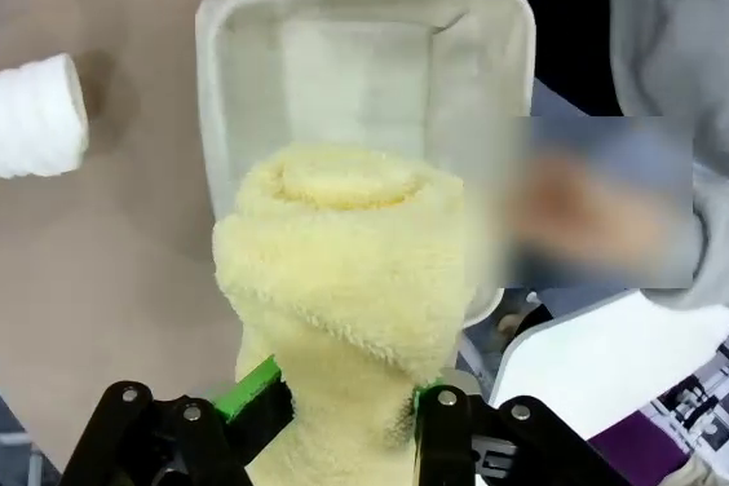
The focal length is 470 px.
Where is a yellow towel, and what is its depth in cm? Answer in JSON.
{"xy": [344, 250], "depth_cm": 10.7}
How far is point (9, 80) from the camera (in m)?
0.235
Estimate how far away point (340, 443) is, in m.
0.124
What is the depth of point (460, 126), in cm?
40.7
